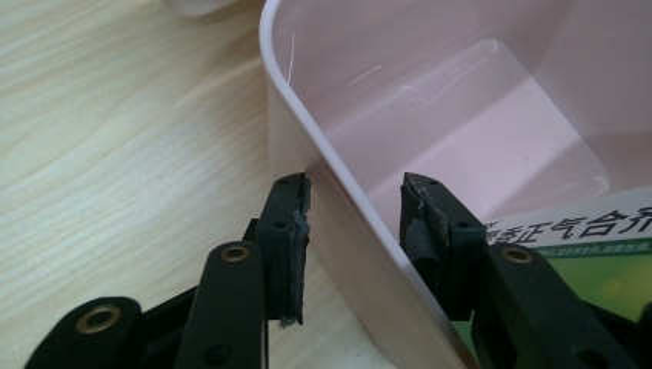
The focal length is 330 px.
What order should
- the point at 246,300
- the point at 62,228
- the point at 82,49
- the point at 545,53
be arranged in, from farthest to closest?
the point at 545,53 > the point at 82,49 > the point at 62,228 > the point at 246,300

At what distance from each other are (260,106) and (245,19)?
0.065 meters

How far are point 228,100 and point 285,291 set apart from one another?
0.159 m

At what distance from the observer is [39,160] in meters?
0.181

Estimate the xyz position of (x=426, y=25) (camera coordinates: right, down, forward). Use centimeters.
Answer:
(6.1, -9.5, 19.8)

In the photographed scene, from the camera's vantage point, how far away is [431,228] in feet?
0.278

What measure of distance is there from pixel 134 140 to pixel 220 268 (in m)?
0.159

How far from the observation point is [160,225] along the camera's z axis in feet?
0.600

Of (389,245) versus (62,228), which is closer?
(389,245)

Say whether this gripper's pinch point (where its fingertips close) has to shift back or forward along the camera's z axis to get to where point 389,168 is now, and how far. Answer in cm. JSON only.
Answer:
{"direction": "forward", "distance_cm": 9.8}

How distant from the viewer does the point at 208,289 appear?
60mm

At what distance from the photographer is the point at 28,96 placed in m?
0.188

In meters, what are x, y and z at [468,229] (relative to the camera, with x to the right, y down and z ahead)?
(0.032, 0.010, 0.074)

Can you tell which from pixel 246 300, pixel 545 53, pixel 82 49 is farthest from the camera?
pixel 545 53

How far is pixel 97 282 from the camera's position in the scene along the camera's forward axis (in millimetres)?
171

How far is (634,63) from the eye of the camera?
0.640 ft

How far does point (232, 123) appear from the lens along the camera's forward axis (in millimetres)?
203

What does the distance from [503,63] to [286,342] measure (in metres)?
0.241

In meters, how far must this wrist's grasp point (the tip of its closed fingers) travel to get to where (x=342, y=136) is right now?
0.105

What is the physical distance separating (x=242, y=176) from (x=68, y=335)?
0.483ft

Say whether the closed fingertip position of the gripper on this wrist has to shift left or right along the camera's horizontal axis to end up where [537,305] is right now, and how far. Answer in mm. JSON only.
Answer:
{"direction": "right", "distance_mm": 25}

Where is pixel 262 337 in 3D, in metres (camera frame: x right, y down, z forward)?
(-0.009, 0.023, 0.051)

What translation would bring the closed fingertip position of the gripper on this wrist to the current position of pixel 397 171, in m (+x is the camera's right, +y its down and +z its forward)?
(0.036, -0.015, 0.099)

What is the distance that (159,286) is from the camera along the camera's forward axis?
0.176 meters

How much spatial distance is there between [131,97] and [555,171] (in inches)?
11.10

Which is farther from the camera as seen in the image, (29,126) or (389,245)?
(29,126)

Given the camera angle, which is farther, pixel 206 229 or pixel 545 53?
pixel 545 53
